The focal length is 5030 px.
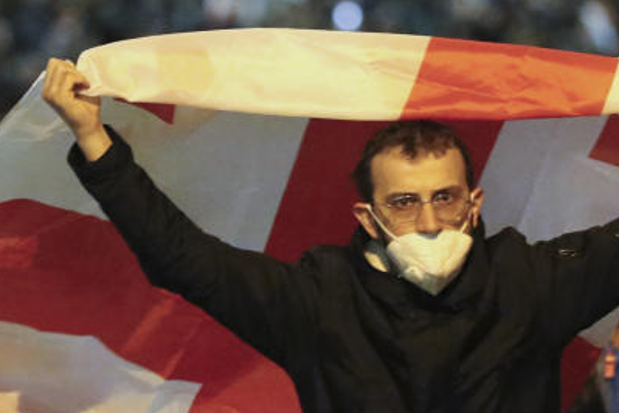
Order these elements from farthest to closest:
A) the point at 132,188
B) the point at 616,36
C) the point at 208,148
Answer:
the point at 616,36, the point at 208,148, the point at 132,188

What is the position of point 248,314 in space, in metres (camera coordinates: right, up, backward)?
(-0.12, -0.21, -9.76)

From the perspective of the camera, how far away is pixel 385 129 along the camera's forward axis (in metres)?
9.86

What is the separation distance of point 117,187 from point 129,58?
2.55ft

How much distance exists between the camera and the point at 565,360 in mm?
12272

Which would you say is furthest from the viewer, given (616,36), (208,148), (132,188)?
(616,36)

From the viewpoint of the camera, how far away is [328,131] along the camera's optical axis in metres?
12.0

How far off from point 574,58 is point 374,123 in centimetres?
102

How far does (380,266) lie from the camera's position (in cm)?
969

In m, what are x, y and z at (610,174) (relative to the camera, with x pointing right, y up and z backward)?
(0.70, 0.07, -11.74)

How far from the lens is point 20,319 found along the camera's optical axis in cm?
1198

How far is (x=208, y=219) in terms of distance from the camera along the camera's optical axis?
12.1 metres

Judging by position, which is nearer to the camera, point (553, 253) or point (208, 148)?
point (553, 253)

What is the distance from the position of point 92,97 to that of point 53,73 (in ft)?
1.32

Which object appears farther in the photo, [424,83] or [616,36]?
[616,36]

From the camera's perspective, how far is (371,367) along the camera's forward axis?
9644 mm

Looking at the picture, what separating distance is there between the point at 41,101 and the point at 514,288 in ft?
6.15

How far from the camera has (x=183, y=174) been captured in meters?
11.9

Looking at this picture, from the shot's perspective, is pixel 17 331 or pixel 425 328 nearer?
pixel 425 328

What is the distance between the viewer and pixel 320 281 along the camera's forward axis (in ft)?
32.1

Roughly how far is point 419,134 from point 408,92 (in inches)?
43.0

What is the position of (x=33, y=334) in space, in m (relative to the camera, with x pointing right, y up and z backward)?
(-0.66, -0.31, -12.03)

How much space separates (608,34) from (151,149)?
54827 millimetres
